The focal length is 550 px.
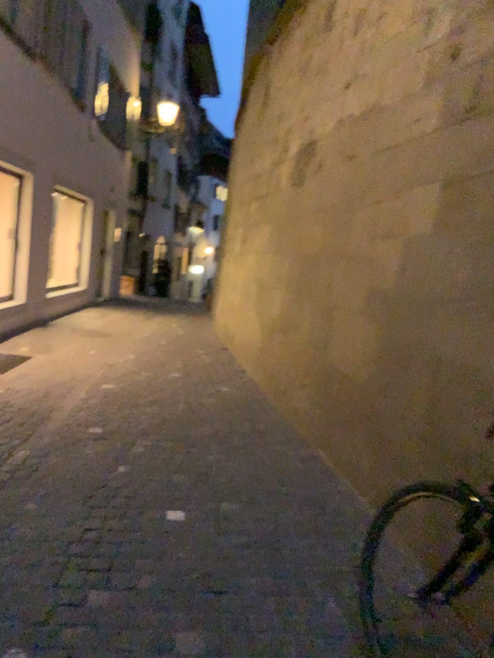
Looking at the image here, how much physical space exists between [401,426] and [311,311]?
1.53m

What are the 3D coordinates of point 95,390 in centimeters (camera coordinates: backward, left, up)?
(-488, 134, -61)

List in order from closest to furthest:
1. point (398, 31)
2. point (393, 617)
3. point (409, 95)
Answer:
point (393, 617) < point (409, 95) < point (398, 31)

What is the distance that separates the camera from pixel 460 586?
5.25 feet

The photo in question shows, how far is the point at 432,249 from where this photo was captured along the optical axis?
2.64m

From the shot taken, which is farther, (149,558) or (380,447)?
(380,447)

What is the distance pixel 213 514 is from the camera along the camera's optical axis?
282 centimetres

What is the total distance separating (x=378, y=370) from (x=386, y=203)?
0.97 metres

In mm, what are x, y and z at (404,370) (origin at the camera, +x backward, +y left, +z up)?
(-2754, -791, -243)

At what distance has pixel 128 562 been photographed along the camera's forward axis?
7.63 feet

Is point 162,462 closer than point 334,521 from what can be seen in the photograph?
No

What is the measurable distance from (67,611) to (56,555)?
1.25 ft

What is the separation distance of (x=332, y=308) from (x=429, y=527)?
2.12 metres

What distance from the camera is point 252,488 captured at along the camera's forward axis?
316cm

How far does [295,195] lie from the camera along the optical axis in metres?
4.88

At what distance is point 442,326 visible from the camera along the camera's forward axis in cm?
248

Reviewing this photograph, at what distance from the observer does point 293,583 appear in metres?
2.28

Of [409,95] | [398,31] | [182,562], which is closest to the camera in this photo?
[182,562]

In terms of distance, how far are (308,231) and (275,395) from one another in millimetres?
1425

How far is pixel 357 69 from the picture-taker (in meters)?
3.91

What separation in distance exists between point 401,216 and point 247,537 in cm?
184

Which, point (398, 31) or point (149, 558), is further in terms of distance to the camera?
point (398, 31)

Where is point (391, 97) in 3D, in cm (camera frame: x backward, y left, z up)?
(-330, -87, 135)
